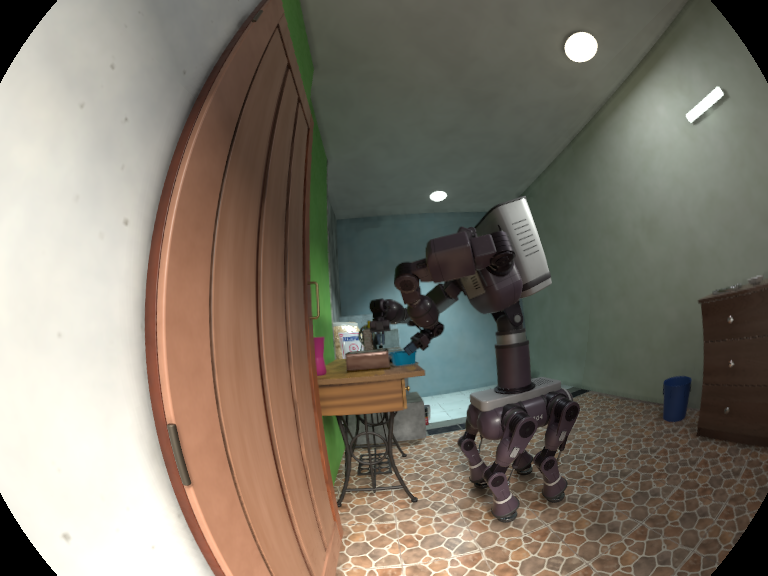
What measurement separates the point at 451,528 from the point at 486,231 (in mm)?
1377

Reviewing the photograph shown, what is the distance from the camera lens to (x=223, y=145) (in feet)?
1.150

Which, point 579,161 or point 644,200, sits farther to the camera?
point 579,161

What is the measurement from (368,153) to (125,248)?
2445 mm

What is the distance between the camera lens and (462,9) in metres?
0.842

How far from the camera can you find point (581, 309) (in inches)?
88.76

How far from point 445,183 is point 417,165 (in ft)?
1.810

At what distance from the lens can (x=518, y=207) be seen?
3.317 ft

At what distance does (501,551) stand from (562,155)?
3.318 metres

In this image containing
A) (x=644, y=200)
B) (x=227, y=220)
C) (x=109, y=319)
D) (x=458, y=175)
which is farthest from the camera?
(x=458, y=175)

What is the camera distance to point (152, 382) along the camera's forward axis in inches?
8.24

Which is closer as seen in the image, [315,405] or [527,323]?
[315,405]

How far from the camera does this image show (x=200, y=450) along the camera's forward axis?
0.763 ft

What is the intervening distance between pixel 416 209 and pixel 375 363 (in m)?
2.915

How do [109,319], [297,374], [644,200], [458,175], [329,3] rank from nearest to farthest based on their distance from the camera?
[109,319], [297,374], [329,3], [644,200], [458,175]

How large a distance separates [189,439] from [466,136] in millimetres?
2657

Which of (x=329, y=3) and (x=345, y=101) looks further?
(x=345, y=101)

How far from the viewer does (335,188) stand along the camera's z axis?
9.392ft

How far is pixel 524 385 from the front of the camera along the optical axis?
962 millimetres

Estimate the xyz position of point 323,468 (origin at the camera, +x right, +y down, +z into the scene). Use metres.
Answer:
(-0.225, 0.671, 0.798)

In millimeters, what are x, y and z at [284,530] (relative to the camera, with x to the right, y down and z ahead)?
(-217, 528, 367)

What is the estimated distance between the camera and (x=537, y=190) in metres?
2.808

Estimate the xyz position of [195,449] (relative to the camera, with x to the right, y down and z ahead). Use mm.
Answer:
(-236, 202, 224)
